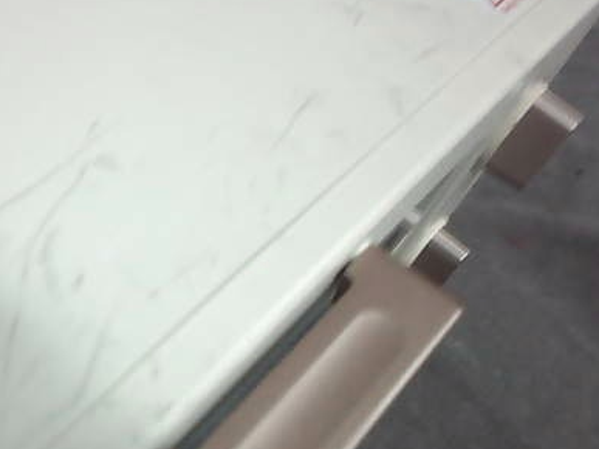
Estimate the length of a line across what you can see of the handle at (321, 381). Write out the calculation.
Real span ≈ 2.2 cm
Edges: (288, 356), (374, 423)
Apparent span = sqrt((374 - 288)^2 + (423 - 356)^2) = 109 px
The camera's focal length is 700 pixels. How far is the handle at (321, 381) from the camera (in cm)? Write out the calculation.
Depth = focal length * real span / apparent span = 700 * 2.2 / 109 = 14.1 cm
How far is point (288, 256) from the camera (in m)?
0.146
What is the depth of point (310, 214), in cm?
15.2
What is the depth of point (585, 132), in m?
0.501
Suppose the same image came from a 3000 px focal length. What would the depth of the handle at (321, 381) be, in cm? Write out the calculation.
Depth = focal length * real span / apparent span = 3000 * 2.2 / 109 = 60.6 cm
